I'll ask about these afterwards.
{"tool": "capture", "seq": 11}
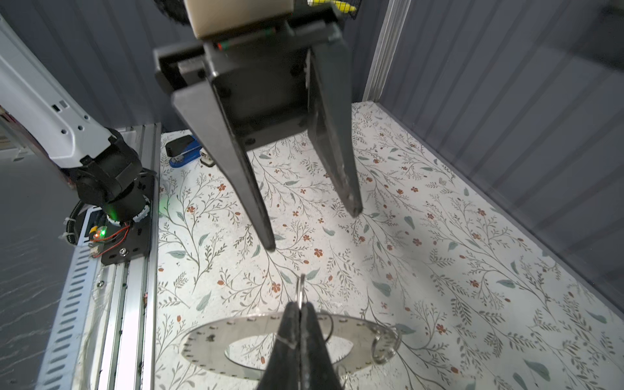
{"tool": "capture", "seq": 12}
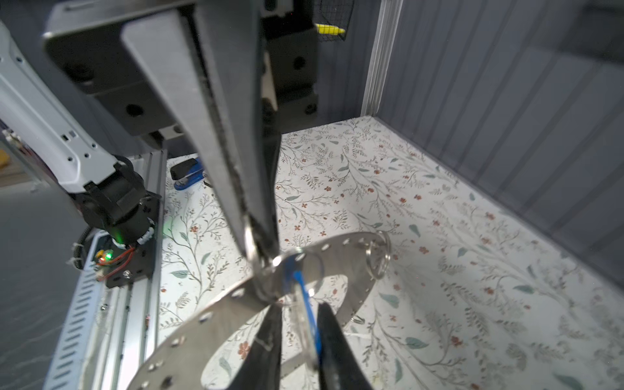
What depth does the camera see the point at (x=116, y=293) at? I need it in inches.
14.3 inches
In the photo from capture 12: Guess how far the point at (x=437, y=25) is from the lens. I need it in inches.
22.3 inches
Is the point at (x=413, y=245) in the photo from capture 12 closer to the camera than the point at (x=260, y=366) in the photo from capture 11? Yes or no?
no
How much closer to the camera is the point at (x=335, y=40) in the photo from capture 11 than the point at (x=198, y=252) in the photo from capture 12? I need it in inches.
12.2 inches
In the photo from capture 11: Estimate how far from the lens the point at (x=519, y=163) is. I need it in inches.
19.0 inches
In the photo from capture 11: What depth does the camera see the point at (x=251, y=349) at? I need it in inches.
12.1 inches
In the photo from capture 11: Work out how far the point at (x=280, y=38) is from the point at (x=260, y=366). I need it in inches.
13.8 inches
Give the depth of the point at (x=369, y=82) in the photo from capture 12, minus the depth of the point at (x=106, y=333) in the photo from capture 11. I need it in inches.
19.1 inches
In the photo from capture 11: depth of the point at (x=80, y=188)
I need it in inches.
13.1 inches
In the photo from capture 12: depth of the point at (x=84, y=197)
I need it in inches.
13.0 inches
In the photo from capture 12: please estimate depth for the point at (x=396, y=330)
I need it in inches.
12.8 inches
